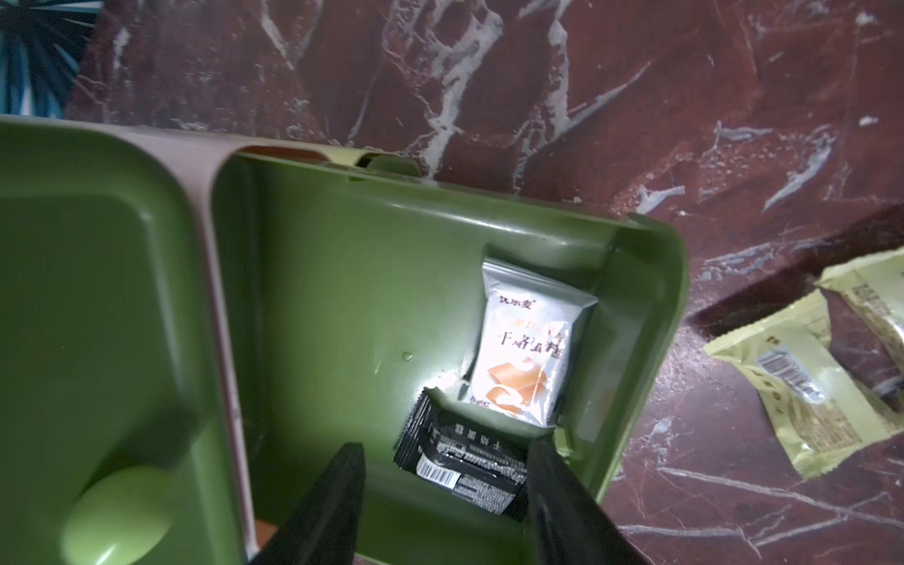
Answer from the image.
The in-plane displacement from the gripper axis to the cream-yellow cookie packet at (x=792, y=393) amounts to 17.9 cm to the right and 3.5 cm down.
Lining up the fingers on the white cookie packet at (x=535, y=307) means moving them 4.2 cm to the right and 0.9 cm up.
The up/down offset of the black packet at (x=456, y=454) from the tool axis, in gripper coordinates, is 7.9 cm down.
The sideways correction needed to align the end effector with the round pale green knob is 8.8 cm to the left.
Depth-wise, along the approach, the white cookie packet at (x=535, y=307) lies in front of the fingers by 6.7 cm.
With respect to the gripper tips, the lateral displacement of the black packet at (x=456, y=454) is 0.6 cm to the right.
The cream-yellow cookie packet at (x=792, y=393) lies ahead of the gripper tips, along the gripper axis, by 6.1 cm.
